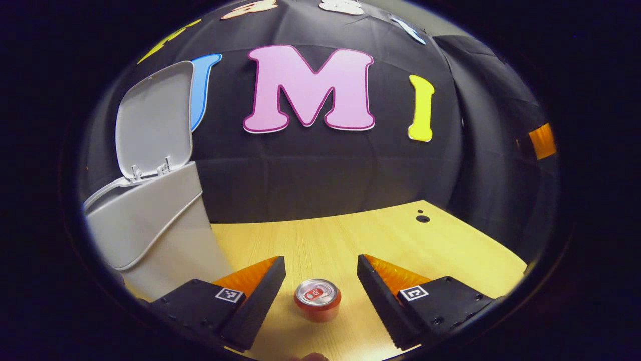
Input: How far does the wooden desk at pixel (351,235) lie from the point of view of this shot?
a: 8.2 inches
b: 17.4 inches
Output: b
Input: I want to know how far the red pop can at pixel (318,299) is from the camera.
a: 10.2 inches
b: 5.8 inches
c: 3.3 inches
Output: b
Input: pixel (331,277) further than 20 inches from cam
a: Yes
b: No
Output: b
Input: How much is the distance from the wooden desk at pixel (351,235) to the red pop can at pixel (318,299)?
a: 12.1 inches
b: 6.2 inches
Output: a
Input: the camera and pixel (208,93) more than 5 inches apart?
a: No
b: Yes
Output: b
